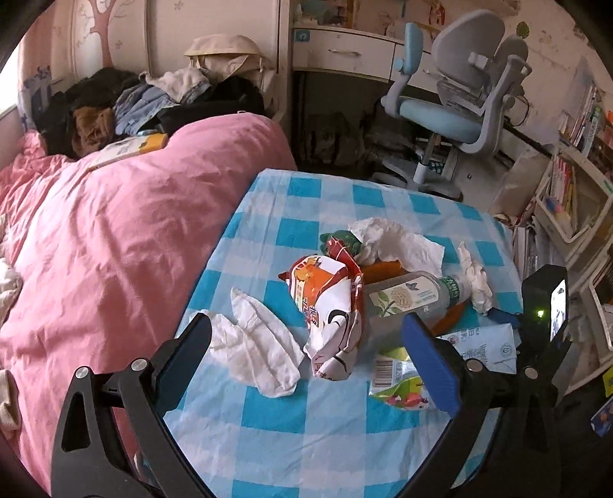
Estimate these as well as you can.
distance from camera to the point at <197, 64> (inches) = 24.3
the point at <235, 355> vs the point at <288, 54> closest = point at <235, 355>
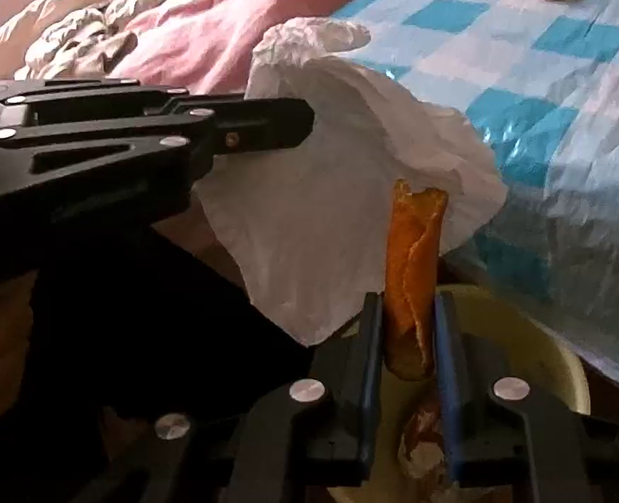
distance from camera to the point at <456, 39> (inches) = 10.3
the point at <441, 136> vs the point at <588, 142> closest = point at <441, 136>
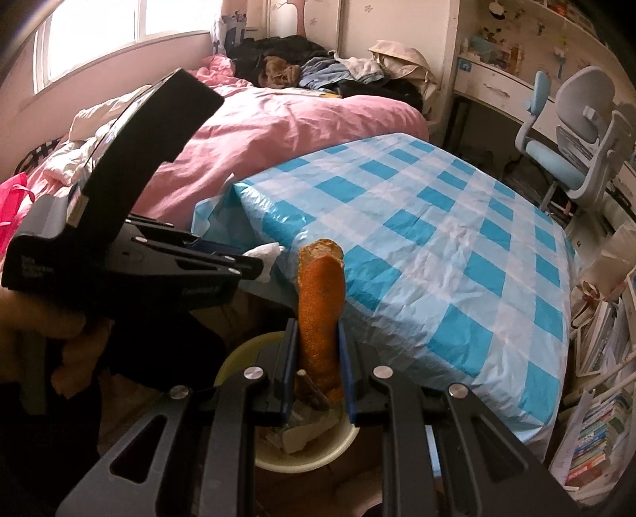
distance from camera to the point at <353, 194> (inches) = 12.7
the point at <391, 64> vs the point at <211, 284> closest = point at <211, 284>
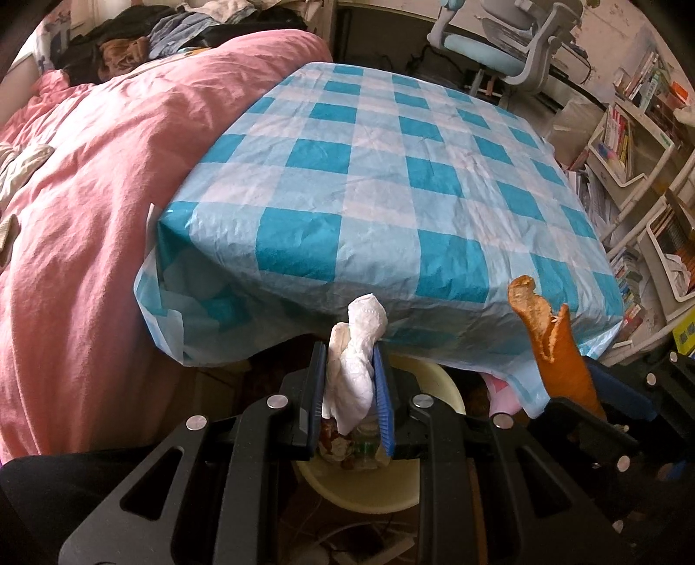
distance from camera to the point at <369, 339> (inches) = 4.5
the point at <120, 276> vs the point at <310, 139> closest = point at <120, 276>
